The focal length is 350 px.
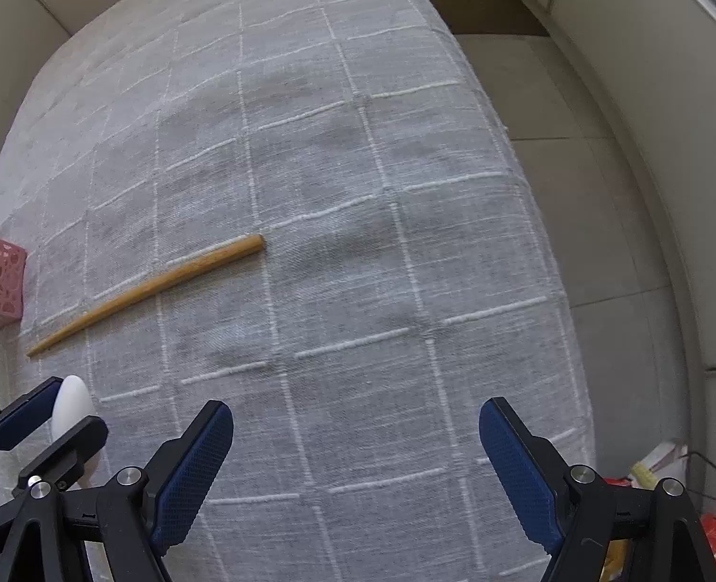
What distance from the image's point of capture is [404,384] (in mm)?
157

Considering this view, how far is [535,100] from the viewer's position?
53.1 centimetres

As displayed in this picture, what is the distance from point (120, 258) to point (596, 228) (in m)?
0.611

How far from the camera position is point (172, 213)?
0.193 metres

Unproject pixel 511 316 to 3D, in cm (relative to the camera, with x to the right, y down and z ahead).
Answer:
(7.2, 1.1, 15.5)

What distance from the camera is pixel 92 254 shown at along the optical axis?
0.197 metres

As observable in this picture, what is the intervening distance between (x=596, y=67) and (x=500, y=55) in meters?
0.209

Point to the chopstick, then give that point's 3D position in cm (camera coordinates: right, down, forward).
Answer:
[149, 289], at (-12.4, -0.2, 18.4)

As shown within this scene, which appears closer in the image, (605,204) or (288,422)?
(288,422)

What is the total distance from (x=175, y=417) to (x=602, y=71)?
2.405ft

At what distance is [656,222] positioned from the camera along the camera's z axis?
0.434 metres

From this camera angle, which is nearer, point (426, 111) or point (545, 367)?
point (545, 367)

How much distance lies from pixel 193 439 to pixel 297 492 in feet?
0.348

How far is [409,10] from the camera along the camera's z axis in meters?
0.210

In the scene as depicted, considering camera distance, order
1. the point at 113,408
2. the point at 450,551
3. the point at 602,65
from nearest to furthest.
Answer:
the point at 450,551, the point at 113,408, the point at 602,65

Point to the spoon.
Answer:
(71,401)

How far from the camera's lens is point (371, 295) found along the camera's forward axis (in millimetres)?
167

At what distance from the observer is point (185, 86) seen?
8.64 inches

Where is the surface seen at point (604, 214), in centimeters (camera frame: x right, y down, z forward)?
(40.5, -13.0, 47.0)
